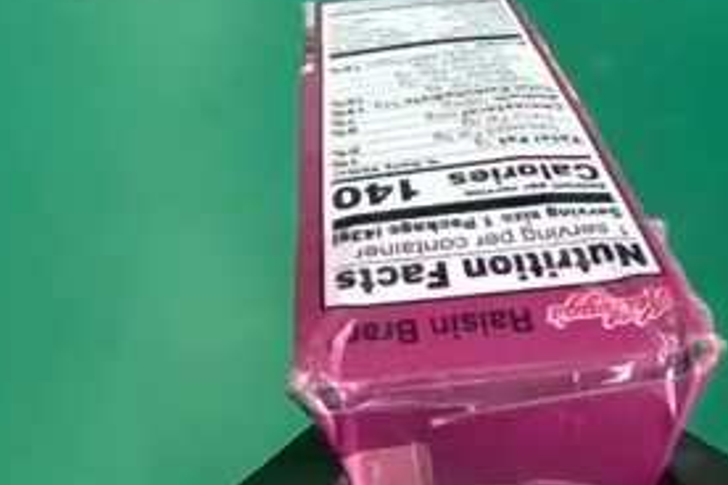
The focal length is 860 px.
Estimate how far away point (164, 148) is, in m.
0.277
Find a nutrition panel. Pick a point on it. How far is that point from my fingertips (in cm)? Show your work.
Where the fingertips would meet: at (511, 450), depth ~ 10.9 cm
Nutrition panel: at (447, 148), depth ~ 10.7 cm
Ahead = object depth - fingertip depth = 10.7 - 10.9 = -0.2 cm
Right of the fingertips ~ -0.8 cm
Down from the fingertips ~ -3.8 cm
Total distance = sqrt(ahead**2 + right**2 + down**2) = sqrt((-0.2)**2 + (-0.8)**2 + (-3.8)**2) = 3.9 cm
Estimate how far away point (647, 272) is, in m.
0.085
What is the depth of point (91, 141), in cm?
27.5
